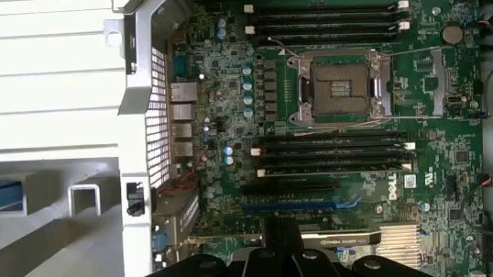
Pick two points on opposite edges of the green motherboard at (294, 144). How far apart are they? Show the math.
Physical size ~ 29.1 cm
Edge pixels: (191, 145), (481, 143)
Size in the image = sqrt((481 - 191)**2 + (145 - 143)**2) = 290 px
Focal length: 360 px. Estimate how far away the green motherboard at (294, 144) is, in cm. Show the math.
Distance from the camera = focal length * physical size / size in the image = 360 * 29.1 / 290 = 36.1 cm
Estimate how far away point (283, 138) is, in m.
0.355
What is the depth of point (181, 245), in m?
0.271
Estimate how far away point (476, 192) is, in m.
0.362
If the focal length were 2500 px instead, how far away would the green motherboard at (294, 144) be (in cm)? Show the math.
Distance from the camera = focal length * physical size / size in the image = 2500 * 29.1 / 290 = 250.9 cm
